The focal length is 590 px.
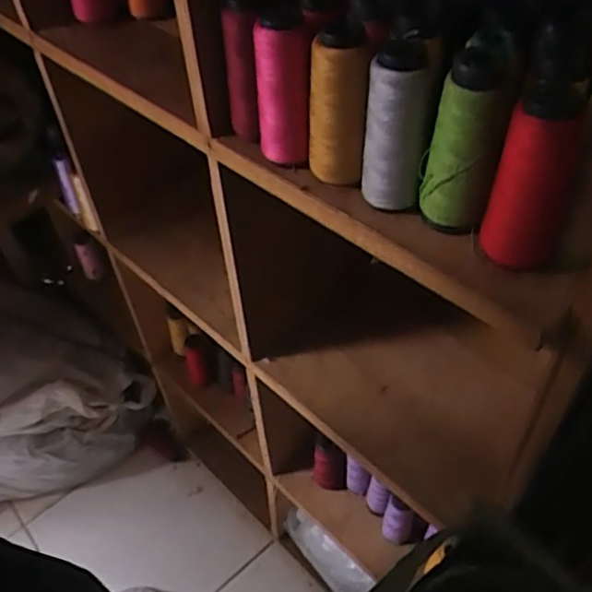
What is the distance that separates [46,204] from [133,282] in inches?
10.97

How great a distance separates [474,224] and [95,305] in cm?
107.1

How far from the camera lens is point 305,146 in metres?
0.451

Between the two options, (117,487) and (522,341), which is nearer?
(522,341)

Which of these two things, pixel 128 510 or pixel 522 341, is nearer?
pixel 522 341

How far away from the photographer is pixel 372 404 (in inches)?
27.45

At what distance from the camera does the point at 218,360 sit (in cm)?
103.2

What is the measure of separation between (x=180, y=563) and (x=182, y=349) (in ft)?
1.517

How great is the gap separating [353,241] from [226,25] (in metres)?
0.184

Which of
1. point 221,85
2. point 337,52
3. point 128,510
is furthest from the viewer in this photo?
point 128,510

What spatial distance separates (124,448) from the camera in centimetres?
135.3

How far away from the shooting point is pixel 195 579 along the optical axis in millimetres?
1177

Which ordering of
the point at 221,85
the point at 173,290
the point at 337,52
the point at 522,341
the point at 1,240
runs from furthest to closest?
the point at 1,240 > the point at 173,290 > the point at 522,341 > the point at 221,85 > the point at 337,52

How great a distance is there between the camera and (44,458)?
1196mm

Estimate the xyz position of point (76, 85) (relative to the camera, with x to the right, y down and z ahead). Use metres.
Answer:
(-0.274, -0.263, 0.738)

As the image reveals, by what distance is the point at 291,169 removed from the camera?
0.466 metres

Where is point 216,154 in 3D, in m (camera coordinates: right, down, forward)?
(-0.070, -0.123, 0.514)

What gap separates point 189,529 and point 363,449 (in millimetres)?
751

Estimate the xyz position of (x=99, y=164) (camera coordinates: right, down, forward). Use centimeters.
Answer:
(-28.0, -18.7, 84.0)

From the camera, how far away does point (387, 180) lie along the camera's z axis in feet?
1.335

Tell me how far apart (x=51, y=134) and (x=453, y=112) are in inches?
31.58

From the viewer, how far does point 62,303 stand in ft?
4.282

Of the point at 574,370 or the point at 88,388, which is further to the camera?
the point at 88,388
